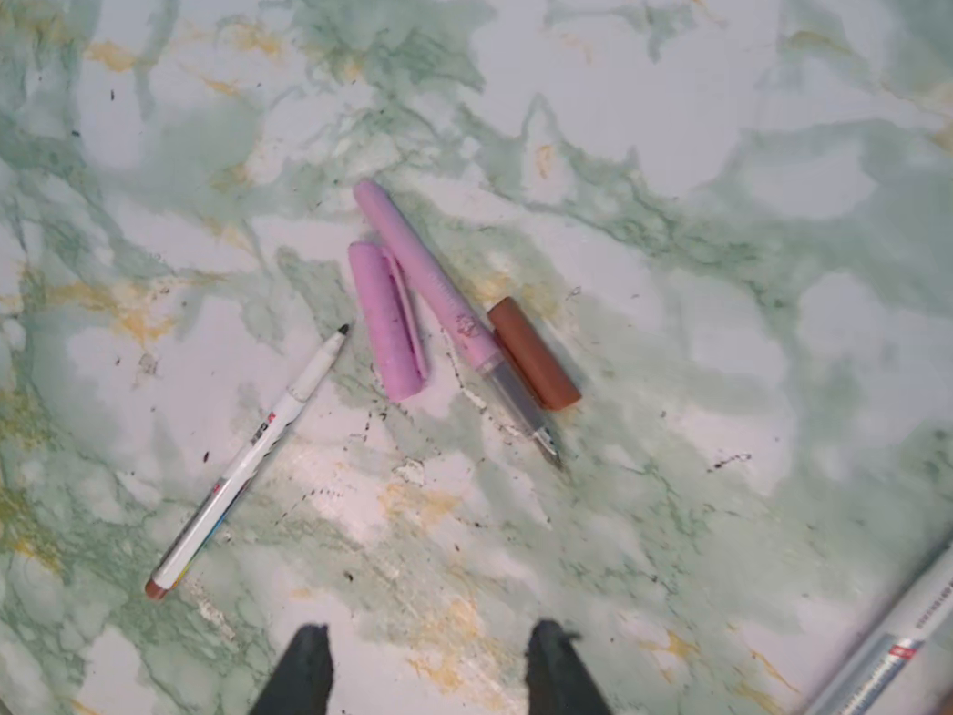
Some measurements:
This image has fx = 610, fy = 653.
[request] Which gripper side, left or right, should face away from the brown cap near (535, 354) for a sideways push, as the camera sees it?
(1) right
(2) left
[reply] 2
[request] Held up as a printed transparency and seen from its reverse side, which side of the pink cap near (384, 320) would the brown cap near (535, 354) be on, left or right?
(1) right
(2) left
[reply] 2
